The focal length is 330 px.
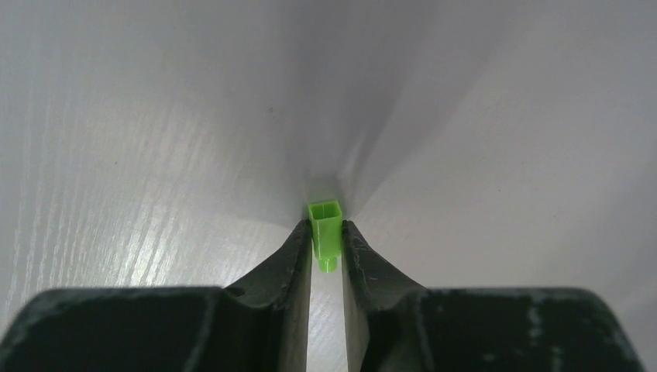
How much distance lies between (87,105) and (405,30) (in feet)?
0.35

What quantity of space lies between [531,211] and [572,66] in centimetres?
7.9

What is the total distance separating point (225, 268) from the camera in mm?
155

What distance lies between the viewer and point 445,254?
0.19 meters

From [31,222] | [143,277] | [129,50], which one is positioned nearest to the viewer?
[129,50]

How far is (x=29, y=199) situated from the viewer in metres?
0.12

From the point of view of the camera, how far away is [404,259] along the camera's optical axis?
0.18 m

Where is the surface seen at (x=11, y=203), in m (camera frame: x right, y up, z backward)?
(-0.111, -0.006, -0.115)

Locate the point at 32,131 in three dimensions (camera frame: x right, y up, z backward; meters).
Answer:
(-0.094, 0.018, -0.104)

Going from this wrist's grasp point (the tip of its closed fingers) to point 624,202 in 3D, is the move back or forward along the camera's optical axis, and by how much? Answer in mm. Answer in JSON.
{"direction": "forward", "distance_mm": 48}

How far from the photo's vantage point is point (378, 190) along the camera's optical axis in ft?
0.49

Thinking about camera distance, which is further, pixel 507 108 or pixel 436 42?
pixel 507 108

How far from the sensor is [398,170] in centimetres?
14.5

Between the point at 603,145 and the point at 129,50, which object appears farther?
the point at 603,145

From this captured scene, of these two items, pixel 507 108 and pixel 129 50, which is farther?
pixel 507 108

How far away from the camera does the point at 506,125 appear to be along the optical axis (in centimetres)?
14.4

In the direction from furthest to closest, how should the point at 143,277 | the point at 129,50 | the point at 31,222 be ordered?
the point at 143,277, the point at 31,222, the point at 129,50

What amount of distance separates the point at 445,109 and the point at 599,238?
16.4 cm

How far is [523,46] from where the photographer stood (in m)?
0.12

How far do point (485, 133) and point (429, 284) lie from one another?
99 mm

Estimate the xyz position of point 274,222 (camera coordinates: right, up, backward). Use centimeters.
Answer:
(-2.4, -1.5, -14.6)

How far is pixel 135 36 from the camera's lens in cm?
9.6

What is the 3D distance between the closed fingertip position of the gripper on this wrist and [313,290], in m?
0.05

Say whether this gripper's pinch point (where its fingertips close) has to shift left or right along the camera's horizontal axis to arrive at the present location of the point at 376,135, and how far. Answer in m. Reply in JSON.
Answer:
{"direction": "right", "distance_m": 0.020}

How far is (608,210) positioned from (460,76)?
0.487 ft

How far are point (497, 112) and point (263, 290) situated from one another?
0.12 meters

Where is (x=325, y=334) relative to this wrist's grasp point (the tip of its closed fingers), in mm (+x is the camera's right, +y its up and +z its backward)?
(-2, -73, -55)
